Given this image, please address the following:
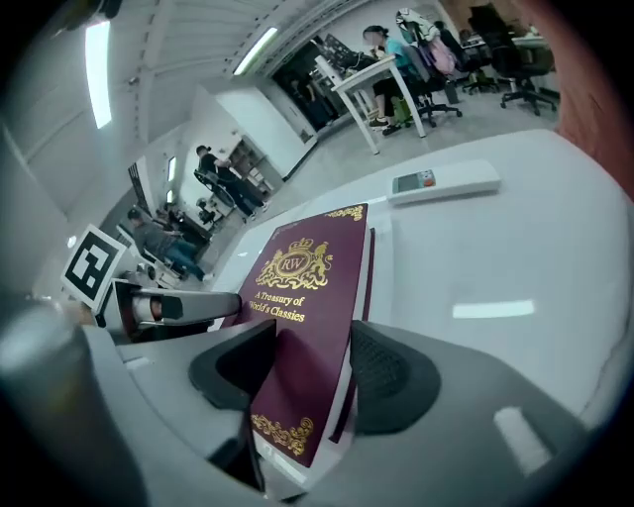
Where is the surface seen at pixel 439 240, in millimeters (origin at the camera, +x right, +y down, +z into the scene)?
(136, -8, 133)

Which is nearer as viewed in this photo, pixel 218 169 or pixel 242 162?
pixel 218 169

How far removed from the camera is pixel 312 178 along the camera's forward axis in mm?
2080

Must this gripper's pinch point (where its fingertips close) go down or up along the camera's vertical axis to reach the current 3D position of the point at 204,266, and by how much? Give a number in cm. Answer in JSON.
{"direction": "down", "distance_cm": 32.3}

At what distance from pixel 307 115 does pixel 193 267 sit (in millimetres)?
5163

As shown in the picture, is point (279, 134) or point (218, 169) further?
point (279, 134)

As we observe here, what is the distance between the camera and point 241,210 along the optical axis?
2.52 meters

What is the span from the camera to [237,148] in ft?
8.58

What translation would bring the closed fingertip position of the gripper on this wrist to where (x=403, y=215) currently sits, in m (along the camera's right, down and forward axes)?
(0.128, -0.096, 0.073)

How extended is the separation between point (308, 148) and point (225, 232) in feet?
10.14

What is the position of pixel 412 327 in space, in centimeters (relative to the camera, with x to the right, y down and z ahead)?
(8.7, 7.0, 10.7)

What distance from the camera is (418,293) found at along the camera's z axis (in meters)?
0.12

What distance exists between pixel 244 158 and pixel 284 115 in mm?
2130

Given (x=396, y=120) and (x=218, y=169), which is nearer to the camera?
(x=396, y=120)

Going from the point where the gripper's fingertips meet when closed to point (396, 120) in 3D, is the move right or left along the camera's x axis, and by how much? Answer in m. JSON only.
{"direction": "right", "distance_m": 1.043}

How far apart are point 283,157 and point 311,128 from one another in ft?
6.70

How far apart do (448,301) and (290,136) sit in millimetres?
4282

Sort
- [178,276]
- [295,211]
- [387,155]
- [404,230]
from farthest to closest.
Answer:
[178,276] → [387,155] → [295,211] → [404,230]

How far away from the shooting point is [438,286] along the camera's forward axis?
11.2 cm

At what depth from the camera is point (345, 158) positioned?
1.81m

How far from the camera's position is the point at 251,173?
275.0 cm

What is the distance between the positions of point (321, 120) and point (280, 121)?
1.53 metres

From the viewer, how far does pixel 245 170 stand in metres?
3.06

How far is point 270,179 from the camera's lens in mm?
2852

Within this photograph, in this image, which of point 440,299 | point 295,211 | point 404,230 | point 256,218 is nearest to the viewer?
point 440,299

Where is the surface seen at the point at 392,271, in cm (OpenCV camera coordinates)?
(8.7, 2.7, 14.9)

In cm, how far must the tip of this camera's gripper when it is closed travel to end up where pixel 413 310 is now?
10.0
